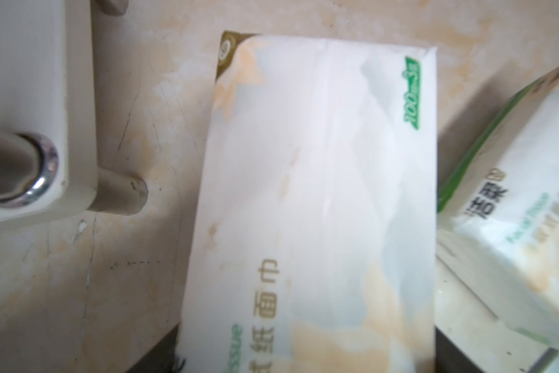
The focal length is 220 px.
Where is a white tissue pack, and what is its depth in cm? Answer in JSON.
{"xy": [524, 234], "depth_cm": 10.2}
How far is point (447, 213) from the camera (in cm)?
11.7
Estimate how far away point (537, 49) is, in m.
0.19
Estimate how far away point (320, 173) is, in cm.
6.9
